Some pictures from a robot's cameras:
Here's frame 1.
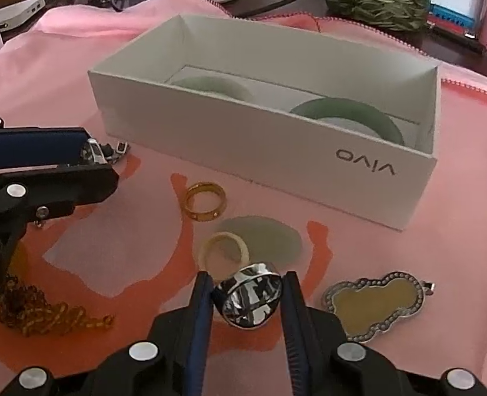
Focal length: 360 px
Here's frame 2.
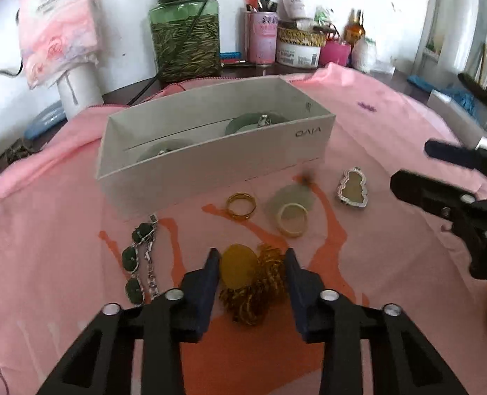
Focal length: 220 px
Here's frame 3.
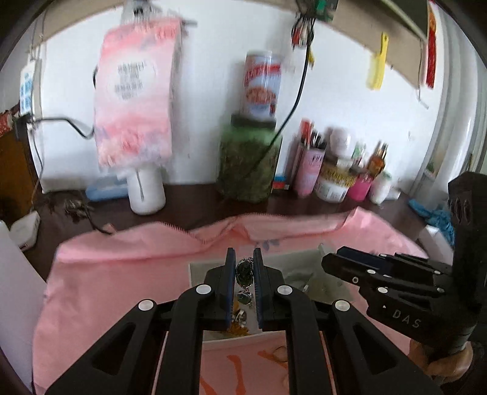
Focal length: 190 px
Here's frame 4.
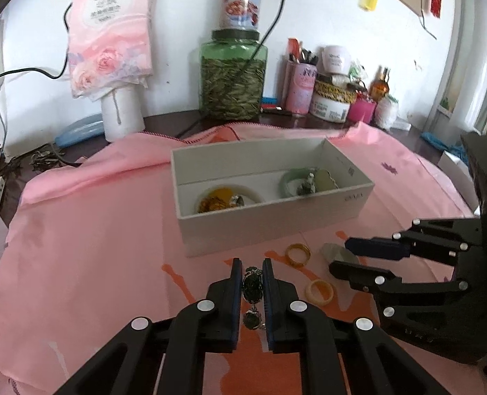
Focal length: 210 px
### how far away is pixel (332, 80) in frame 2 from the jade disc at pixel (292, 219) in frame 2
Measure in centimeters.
Just about 31.1 cm.

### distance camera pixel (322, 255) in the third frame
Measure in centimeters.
Approximately 24.3 cm.

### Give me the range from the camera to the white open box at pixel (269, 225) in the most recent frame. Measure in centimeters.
The camera is 16.8 cm from the white open box at pixel (269, 225) in the most recent frame.

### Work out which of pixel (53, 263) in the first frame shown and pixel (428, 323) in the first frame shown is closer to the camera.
Pixel (428, 323) in the first frame shown, I think.

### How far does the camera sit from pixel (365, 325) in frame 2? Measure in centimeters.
Maybe 5.8 cm.

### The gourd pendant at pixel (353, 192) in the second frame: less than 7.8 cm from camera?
Nope.

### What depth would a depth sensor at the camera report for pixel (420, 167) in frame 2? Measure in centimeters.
18.6 cm.

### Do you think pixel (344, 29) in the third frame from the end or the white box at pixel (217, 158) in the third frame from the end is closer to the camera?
The nearer one is the white box at pixel (217, 158) in the third frame from the end.

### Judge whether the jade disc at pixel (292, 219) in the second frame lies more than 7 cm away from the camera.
Yep.

